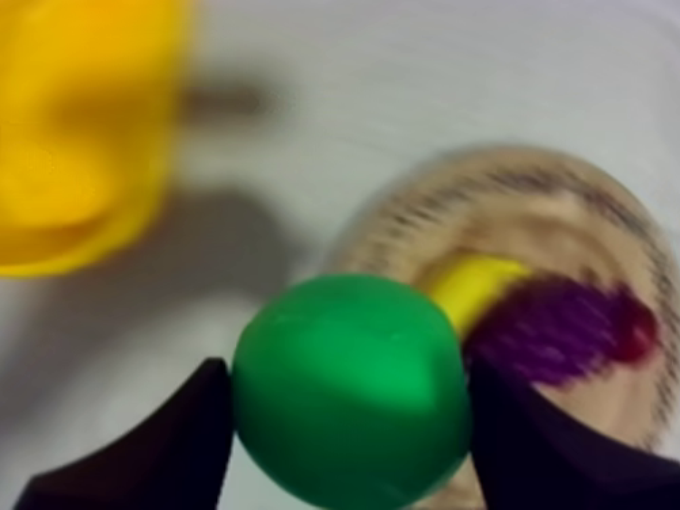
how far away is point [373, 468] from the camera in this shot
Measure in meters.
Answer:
0.110
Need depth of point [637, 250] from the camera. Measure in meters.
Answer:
0.382
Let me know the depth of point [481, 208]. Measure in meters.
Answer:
0.369
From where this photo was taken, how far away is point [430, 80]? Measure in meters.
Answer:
0.373
